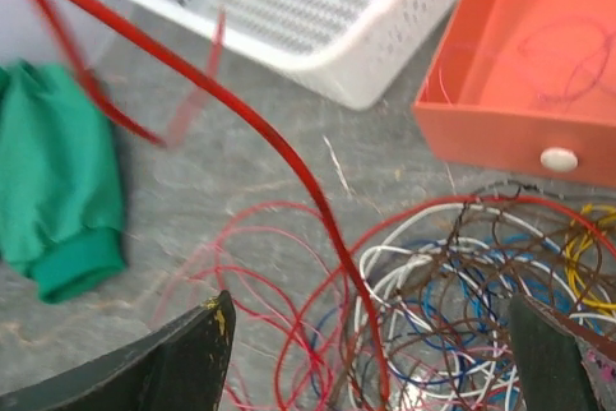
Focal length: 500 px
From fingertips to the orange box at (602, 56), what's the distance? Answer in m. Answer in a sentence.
The separation between the fingertips and the orange box at (602, 56) measures 0.302 m.
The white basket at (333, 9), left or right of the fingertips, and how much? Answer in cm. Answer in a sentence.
With respect to the gripper tips, the lateral displacement of the white basket at (333, 9) is 3.7 cm to the left.
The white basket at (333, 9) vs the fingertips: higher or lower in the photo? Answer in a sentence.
The white basket at (333, 9) is higher in the photo.
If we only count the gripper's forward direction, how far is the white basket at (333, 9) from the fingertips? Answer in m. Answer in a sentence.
The fingertips would draw level with the white basket at (333, 9) after a forward move of 0.383 m.
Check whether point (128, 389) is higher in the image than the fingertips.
No.
